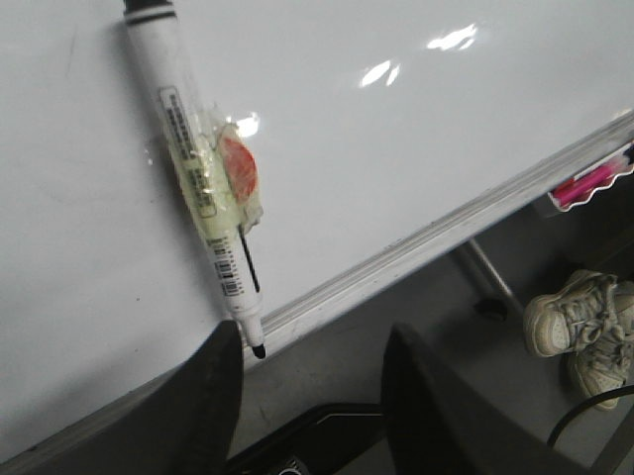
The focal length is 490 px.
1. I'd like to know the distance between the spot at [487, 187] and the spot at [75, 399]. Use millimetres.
around 223 millimetres
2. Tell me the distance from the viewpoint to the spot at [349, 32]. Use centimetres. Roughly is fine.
around 21 centimetres
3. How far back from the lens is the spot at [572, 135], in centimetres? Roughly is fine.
around 30 centimetres
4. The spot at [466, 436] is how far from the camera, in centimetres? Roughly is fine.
around 7 centimetres
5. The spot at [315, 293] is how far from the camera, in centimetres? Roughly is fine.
around 23 centimetres
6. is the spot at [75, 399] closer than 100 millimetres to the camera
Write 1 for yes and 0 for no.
0
